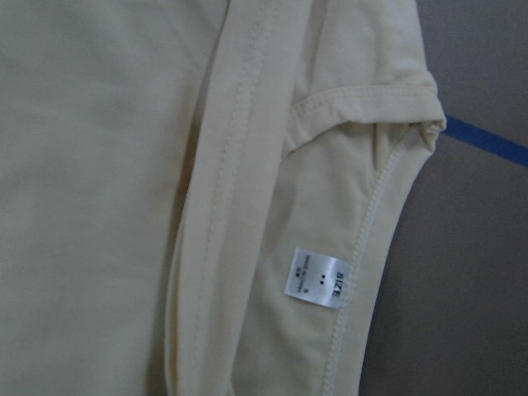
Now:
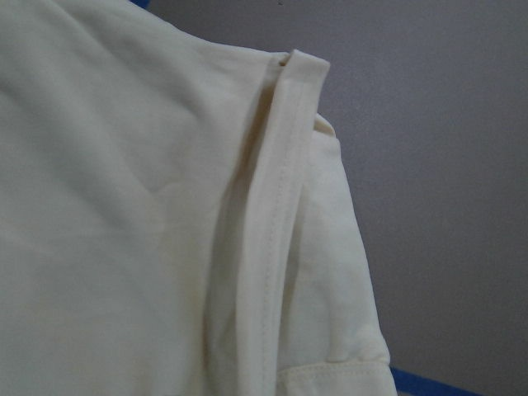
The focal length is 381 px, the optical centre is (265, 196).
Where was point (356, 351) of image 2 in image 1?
[403, 76]
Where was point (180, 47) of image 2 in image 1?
out of view
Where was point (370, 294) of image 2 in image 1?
[418, 31]
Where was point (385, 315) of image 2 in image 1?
[432, 59]
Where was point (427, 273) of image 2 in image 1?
[478, 26]
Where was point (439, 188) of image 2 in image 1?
out of view
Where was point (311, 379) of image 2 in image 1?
[356, 98]
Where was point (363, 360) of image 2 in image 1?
[410, 84]
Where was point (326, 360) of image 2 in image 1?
[372, 82]
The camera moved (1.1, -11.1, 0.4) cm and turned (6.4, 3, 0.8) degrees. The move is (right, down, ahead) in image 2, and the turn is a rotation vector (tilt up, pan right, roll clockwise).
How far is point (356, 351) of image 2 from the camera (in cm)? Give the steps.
Match in image 1: (403, 76)
Lens distortion: small
With the camera's turn undone = (403, 76) rotated by (-6.4, -3, -0.8) degrees = (376, 121)
Disparity in y = 121 − 351 = -230 px
Pixels from centre = 121 − 196 = -75 px
Depth = (focal length × move down − pixels from centre × move ahead) ÷ disparity = (381 × (-11.1) − (-75) × 0.4) ÷ (-230) = (-4229.1 − (-30)) ÷ (-230) = -4199.1 ÷ (-230) = 18.3 cm
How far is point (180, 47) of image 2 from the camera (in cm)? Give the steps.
Match in image 1: out of view, so can't triangulate
Depth ≈ 19.6 cm
